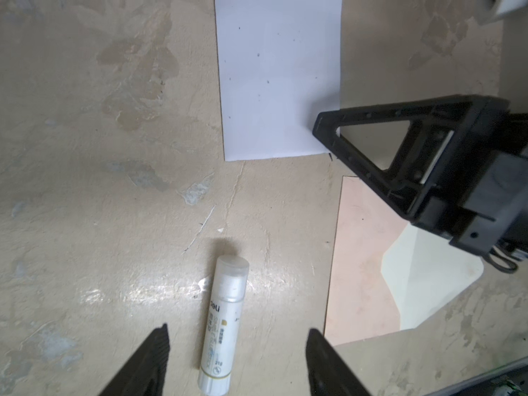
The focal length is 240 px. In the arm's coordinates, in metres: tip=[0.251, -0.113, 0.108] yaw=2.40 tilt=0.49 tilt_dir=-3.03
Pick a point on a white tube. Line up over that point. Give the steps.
White tube: pixel (231, 275)
Where the gripper would land: (190, 263)
Gap right in the picture ≈ 0.026 m
Gap up in the picture ≈ -0.005 m
Picture right, in the arm's axes = (cos(yaw), sin(yaw)) = (cos(2.40), sin(2.40)) = (-0.737, 0.675)
Picture up, in the arm's axes = (-sin(yaw), cos(yaw)) = (-0.675, -0.737)
Move = gap right * picture right + gap up * picture up = 0.026 * (-0.737, 0.675) + (-0.005) * (-0.675, -0.737) = (-0.016, 0.021) m
New position = tip + move = (0.251, -0.113) + (-0.016, 0.021) = (0.235, -0.092) m
Distance to move = sqrt((-0.016)^2 + 0.021^2) = 0.026 m
Already lined up (within 0.02 m)? 0.026 >= 0.02, so no
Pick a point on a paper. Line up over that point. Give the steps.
Paper: pixel (278, 37)
Where the gripper would land: (190, 263)
Gap right in the picture ≈ 0.062 m
Gap up in the picture ≈ 0.154 m
Picture right, in the arm's axes = (cos(yaw), sin(yaw)) = (cos(2.40), sin(2.40)) = (-0.737, 0.675)
Picture up, in the arm's axes = (-sin(yaw), cos(yaw)) = (-0.675, -0.737)
Move = gap right * picture right + gap up * picture up = 0.062 * (-0.737, 0.675) + 0.154 * (-0.675, -0.737) = (-0.150, -0.072) m
New position = tip + move = (0.251, -0.113) + (-0.150, -0.072) = (0.101, -0.185) m
Distance to move = sqrt((-0.150)^2 + (-0.072)^2) = 0.166 m
Already lined up (within 0.02 m)? 0.166 >= 0.02, so no
